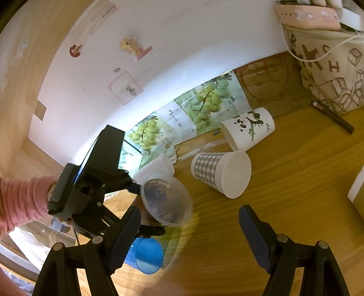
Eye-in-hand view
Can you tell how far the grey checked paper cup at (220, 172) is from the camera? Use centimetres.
20.1
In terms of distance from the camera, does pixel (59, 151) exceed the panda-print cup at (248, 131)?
Yes
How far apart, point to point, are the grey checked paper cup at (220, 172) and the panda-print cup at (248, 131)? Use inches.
3.5
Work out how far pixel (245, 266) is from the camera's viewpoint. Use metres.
0.149
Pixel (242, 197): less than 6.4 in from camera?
No
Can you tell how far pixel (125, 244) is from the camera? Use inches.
3.1
